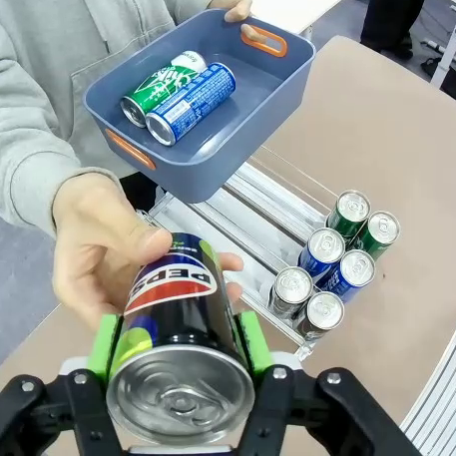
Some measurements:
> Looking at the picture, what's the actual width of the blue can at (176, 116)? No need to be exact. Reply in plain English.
For the blue can at (176, 116), the width is 5 centimetres.
